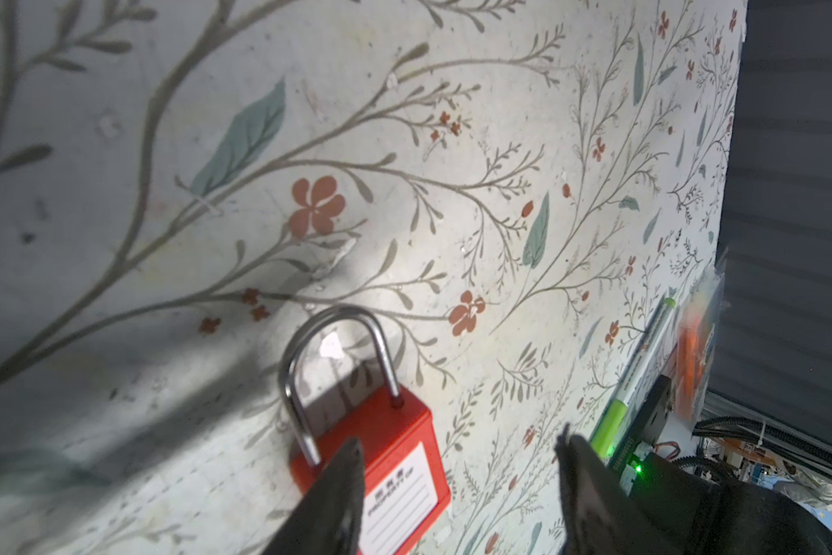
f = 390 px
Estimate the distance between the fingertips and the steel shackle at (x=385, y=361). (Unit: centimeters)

3.9 cm

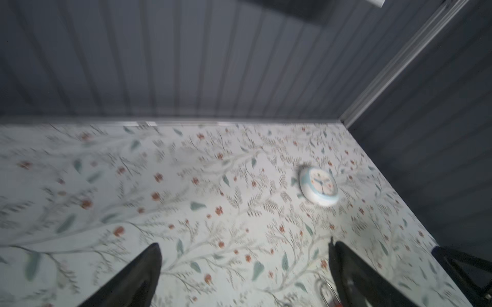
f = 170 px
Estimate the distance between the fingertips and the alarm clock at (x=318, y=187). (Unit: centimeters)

39.9 cm

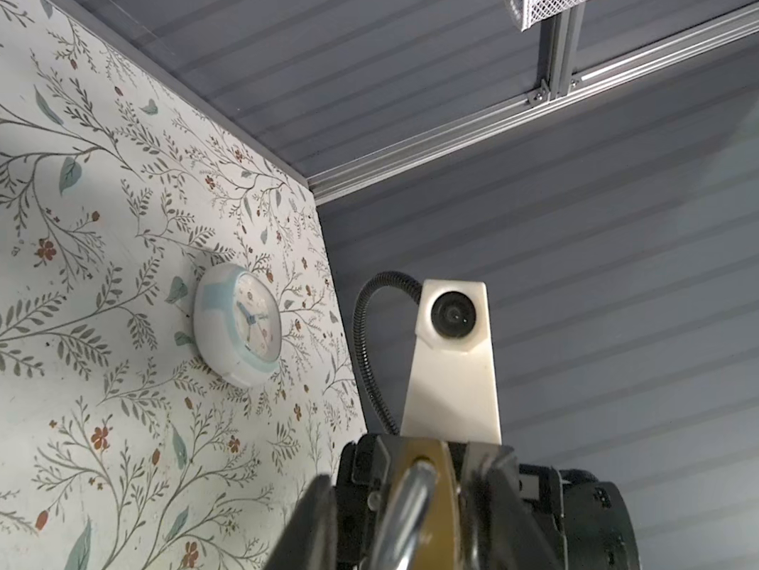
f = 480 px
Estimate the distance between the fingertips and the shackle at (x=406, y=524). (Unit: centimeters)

0.6 cm

